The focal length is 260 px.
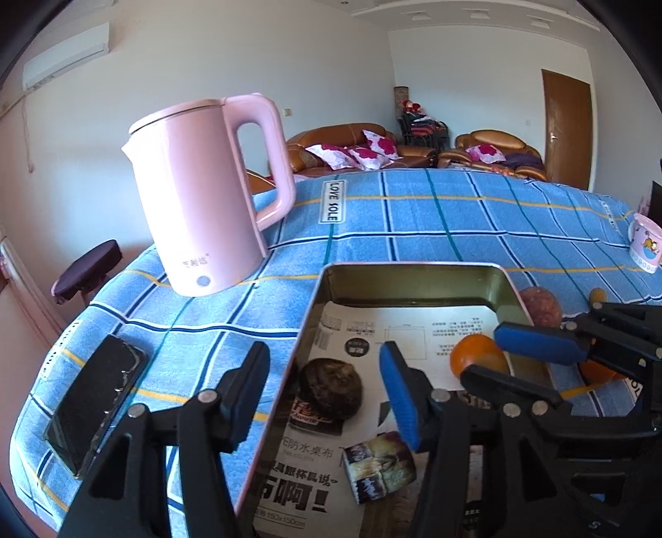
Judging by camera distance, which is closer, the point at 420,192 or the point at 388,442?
the point at 388,442

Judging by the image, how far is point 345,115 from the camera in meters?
2.788

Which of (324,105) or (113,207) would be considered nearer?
(113,207)

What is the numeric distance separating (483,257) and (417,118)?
3948 mm

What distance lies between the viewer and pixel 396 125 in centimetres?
354.6

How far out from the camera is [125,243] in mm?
1557

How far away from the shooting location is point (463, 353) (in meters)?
0.135

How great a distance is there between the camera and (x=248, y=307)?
0.792 ft

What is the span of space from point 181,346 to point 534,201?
1.788 feet

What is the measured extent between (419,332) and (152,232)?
29.9cm

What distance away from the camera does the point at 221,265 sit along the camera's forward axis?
0.266 metres

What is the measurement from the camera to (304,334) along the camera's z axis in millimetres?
151

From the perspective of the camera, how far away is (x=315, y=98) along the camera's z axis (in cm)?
238.8

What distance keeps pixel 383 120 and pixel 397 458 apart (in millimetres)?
4254

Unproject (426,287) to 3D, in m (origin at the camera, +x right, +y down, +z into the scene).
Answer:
(0.085, 0.003, 0.199)

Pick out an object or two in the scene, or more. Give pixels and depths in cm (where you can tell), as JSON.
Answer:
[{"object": "small printed cube", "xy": [379, 465], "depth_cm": 8.9}, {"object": "pink kettle", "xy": [207, 195], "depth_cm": 23.2}, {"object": "dark wrinkled fruit", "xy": [333, 386], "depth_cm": 14.0}, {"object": "patterned cup", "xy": [646, 244]}, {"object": "black phone", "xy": [97, 397]}]

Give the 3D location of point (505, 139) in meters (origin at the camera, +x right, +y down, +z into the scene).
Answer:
(2.568, -2.036, 2.450)

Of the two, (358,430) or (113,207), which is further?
(113,207)
